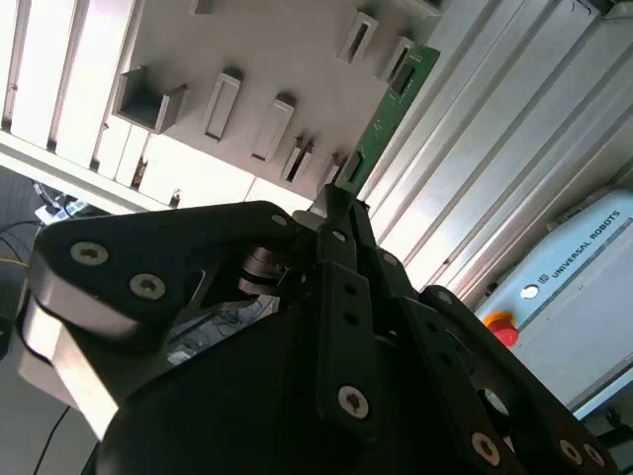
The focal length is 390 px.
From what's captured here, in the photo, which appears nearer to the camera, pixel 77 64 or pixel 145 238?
pixel 145 238

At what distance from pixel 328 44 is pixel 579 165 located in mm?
255

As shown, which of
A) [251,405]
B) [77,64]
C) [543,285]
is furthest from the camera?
[543,285]

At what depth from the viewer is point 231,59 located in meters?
0.313

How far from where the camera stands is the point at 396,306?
0.104m

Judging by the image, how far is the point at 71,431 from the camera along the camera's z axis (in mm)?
1316

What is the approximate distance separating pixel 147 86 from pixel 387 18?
0.656 ft

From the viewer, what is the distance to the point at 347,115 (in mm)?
334

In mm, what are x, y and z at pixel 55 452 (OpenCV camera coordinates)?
(-915, 771, 1368)

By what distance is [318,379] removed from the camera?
67mm

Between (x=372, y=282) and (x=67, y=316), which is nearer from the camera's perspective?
(x=67, y=316)

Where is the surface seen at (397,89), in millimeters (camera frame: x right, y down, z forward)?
(35, -61, 165)

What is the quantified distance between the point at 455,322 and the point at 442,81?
0.269 m

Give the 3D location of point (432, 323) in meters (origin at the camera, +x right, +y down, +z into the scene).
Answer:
(0.029, 0.022, 0.098)

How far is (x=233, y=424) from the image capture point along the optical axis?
61 mm

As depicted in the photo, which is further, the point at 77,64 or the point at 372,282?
the point at 77,64

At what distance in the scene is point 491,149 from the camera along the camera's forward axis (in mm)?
354

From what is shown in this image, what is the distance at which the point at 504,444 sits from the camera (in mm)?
70

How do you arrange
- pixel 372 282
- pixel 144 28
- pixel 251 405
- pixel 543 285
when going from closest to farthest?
pixel 251 405 < pixel 372 282 < pixel 144 28 < pixel 543 285

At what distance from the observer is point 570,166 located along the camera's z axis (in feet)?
1.184

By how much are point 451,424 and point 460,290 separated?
1.284 ft

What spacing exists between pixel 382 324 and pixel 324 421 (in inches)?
2.02

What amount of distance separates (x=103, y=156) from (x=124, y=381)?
0.354 meters
